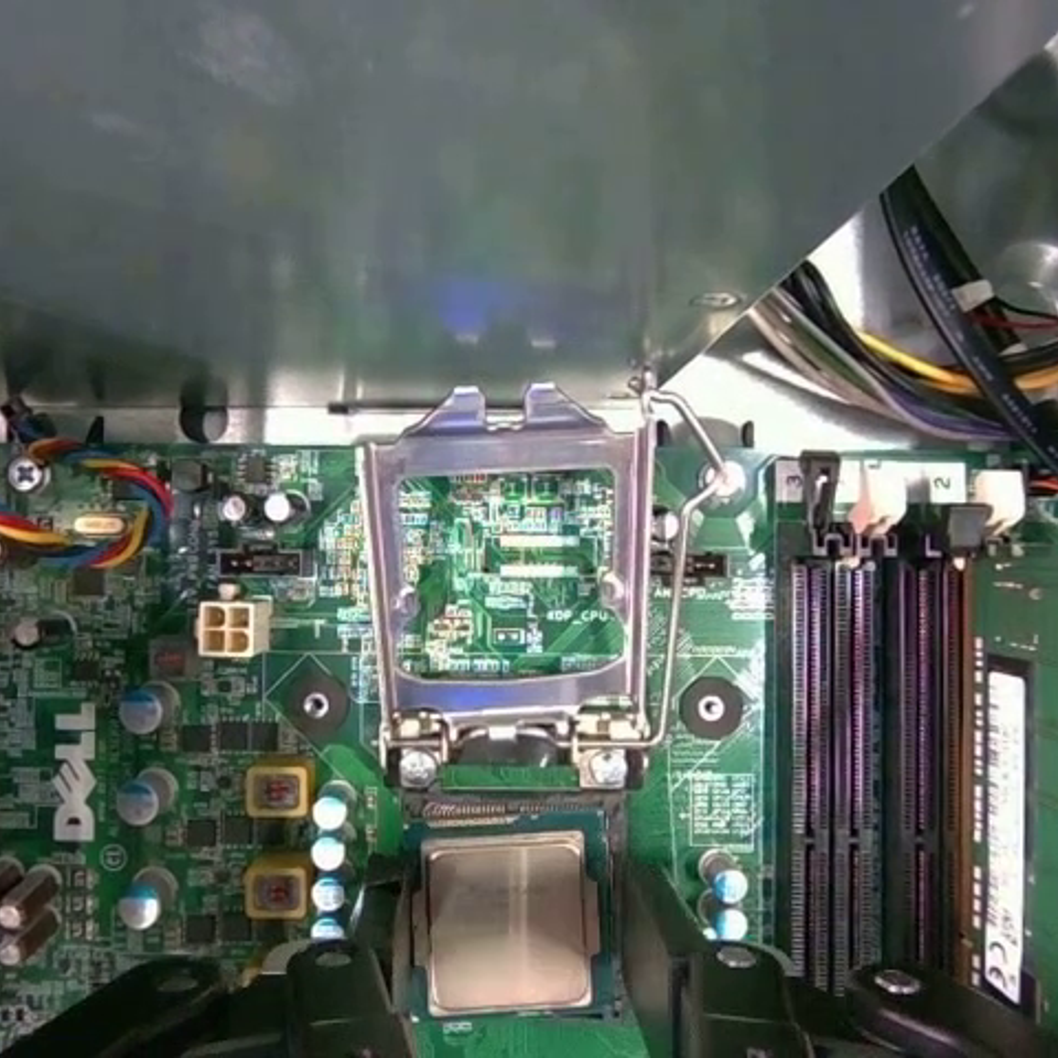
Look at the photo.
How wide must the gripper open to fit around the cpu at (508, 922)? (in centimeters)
That'd be about 3 centimeters.
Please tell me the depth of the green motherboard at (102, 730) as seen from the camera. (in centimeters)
17 centimeters, roughly.
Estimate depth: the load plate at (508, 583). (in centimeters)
I'd estimate 17 centimeters.
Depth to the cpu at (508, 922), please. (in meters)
0.16 meters.
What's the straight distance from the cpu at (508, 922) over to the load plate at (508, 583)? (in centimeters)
Straight line: 6 centimeters.
